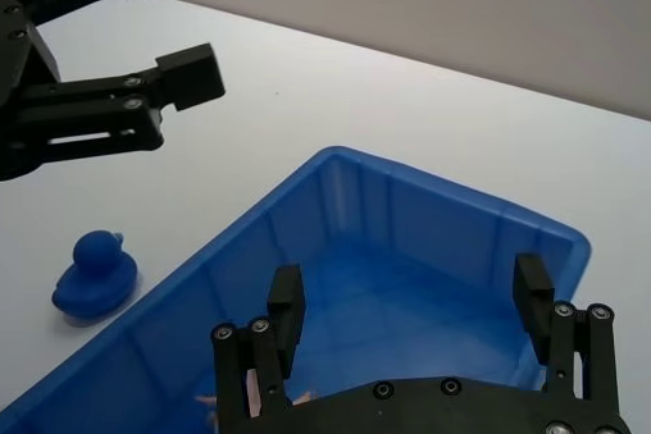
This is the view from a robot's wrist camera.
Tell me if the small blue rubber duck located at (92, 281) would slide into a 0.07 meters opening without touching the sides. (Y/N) Y.
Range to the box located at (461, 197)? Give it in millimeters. 298 millimeters.
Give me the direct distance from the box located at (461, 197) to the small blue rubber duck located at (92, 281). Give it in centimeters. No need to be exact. 24 centimeters.
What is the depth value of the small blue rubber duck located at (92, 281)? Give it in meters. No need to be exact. 0.31 meters.
